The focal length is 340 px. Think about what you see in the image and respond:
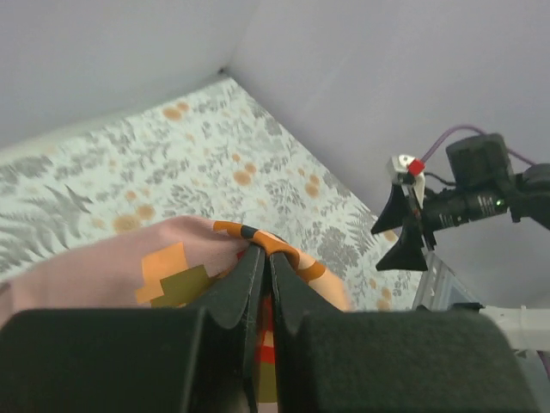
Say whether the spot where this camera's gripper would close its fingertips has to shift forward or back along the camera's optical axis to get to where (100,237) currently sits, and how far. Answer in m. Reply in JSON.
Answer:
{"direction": "forward", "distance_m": 0.353}

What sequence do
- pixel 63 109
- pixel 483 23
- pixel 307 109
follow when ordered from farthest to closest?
pixel 307 109 → pixel 483 23 → pixel 63 109

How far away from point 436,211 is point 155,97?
59.1 cm

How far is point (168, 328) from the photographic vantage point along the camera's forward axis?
0.032m

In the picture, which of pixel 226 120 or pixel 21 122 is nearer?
pixel 21 122

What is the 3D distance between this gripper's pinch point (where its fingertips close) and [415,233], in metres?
0.403

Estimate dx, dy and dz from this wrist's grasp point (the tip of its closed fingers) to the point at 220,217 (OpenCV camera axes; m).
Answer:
(-0.088, -0.004, 0.481)

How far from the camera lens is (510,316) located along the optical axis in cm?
55.1

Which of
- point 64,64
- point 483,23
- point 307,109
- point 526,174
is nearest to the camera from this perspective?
point 526,174

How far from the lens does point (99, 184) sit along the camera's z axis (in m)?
0.546

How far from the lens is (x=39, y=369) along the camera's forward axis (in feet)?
0.097

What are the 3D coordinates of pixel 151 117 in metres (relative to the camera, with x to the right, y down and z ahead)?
(-0.236, -0.186, 0.680)

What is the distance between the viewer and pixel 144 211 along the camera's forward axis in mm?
561

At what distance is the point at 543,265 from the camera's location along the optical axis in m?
0.777

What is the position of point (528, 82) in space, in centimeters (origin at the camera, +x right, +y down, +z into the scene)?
(48.3, -23.7, 61.9)

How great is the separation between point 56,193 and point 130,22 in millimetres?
291

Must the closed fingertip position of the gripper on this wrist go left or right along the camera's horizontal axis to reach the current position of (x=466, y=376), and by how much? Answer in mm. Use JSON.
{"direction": "right", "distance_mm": 19}

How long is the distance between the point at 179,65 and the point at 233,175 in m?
0.272

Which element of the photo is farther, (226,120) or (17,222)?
(226,120)

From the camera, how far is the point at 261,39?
0.834m

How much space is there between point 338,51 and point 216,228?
72.6 cm

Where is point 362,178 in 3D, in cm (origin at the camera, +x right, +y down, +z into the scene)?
(24.6, -8.1, 88.2)

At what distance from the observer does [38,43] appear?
0.435 m

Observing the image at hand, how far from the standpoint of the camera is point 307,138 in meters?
0.904

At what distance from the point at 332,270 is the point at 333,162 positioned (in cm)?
32.7

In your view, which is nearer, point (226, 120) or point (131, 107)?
point (131, 107)

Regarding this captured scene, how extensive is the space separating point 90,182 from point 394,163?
0.475m
